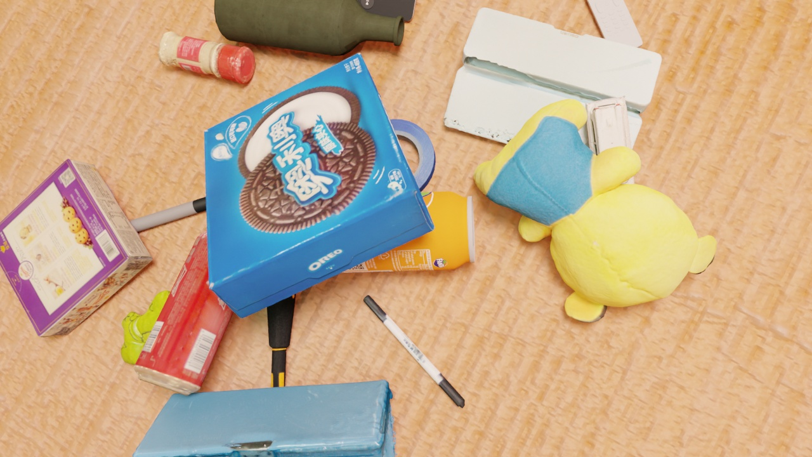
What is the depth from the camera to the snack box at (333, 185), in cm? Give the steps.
Edges: (208, 284), (420, 187)
Real size across the line of sight ~ 22.9 cm
Apparent size = sqrt((420 - 208)**2 + (284 - 187)**2) = 233 px
Focal length ~ 580 px
Distance = focal length * real size / apparent size = 580 * 22.9 / 233 = 57.0 cm
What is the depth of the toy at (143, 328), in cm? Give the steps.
Edges: (162, 290), (127, 363)
Real size across the line of sight ~ 8.9 cm
Apparent size = sqrt((162 - 127)**2 + (363 - 290)**2) = 81 px
Distance = focal length * real size / apparent size = 580 * 8.9 / 81 = 63.7 cm
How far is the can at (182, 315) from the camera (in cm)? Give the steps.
Edges: (206, 235), (139, 378)
Real size across the line of sight ~ 16.3 cm
Apparent size = sqrt((206 - 139)**2 + (378 - 235)**2) = 158 px
Distance = focal length * real size / apparent size = 580 * 16.3 / 158 = 59.8 cm
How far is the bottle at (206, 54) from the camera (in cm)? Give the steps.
Edges: (159, 48), (255, 67)
Real size across the line of sight ~ 11.5 cm
Apparent size = sqrt((255 - 159)**2 + (67 - 48)**2) = 98 px
Distance = focal length * real size / apparent size = 580 * 11.5 / 98 = 68.1 cm
